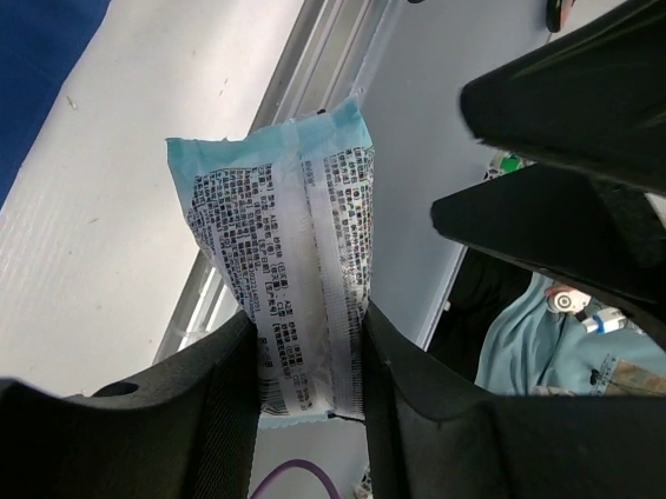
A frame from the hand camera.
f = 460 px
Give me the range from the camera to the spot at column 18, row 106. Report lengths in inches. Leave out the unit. 7.4
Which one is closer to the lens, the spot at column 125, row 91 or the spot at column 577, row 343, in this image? spot at column 125, row 91
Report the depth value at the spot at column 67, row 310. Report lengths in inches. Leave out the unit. 9.3
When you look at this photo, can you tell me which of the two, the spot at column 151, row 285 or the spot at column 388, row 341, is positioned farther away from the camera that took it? spot at column 151, row 285
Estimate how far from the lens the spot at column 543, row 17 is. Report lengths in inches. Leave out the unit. 29.7
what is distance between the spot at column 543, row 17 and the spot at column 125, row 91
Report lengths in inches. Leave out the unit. 29.9
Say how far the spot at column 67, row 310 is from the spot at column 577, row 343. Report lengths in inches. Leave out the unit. 37.9
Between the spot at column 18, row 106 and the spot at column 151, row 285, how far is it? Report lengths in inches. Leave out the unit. 4.8
